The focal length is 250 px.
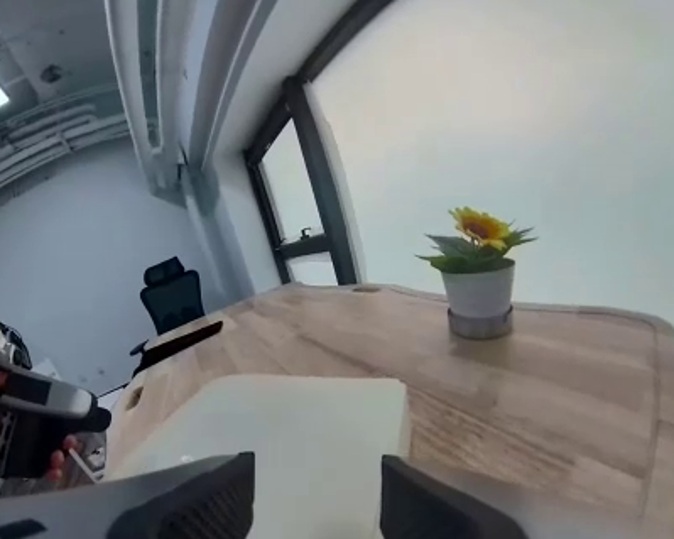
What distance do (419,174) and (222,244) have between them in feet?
7.111

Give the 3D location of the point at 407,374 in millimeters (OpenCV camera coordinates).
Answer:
(92, 128, 299)

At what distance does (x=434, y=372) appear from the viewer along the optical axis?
11.39 inches

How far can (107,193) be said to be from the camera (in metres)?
2.244

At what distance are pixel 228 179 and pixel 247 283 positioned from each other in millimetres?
888

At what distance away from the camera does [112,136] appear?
207.8 centimetres

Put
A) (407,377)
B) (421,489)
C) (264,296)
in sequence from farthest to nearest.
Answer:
(264,296) → (407,377) → (421,489)

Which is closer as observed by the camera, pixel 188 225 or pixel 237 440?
pixel 237 440

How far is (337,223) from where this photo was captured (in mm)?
1373

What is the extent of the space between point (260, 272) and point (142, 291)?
3.291 feet

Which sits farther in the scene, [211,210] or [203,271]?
[203,271]

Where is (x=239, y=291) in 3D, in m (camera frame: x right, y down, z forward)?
(-1.038, 0.208, 2.599)

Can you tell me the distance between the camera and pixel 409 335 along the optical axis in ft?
1.335

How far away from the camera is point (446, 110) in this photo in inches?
30.72

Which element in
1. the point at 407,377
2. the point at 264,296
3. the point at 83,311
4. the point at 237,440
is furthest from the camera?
the point at 83,311

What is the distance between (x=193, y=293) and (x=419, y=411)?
6.885 feet

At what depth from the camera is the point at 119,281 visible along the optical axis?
2271 millimetres

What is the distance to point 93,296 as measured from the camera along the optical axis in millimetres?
2108

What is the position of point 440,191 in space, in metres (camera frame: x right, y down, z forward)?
(0.361, -0.282, 0.896)

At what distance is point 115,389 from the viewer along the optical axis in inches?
83.25

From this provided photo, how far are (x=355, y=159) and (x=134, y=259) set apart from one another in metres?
2.595

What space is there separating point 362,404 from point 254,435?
0.092 m

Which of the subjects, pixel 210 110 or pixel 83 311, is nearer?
pixel 210 110
